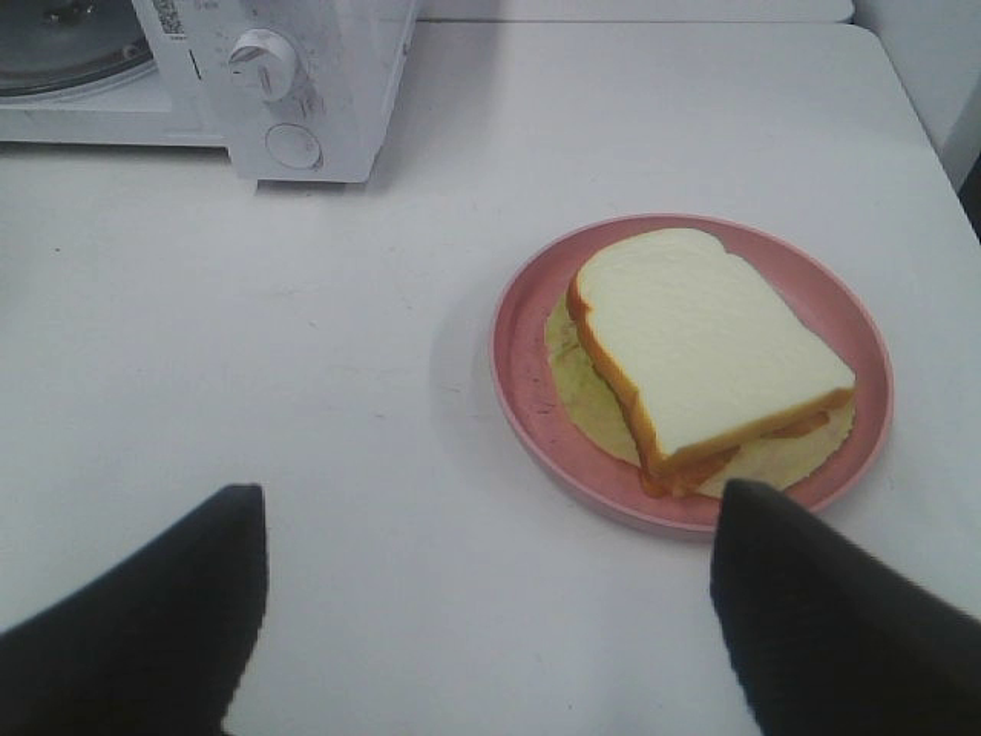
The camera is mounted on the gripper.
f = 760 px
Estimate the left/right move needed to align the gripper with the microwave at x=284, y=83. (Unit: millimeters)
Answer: Left: 113 mm
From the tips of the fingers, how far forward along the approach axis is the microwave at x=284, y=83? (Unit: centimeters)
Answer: Around 37.5 cm
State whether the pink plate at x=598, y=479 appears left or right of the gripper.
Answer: Right
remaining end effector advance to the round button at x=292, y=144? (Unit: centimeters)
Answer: Around 41.7 cm
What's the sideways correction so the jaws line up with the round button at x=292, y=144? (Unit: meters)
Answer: Left: 0.121 m
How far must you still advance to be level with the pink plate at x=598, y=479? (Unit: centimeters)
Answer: Around 22.9 cm
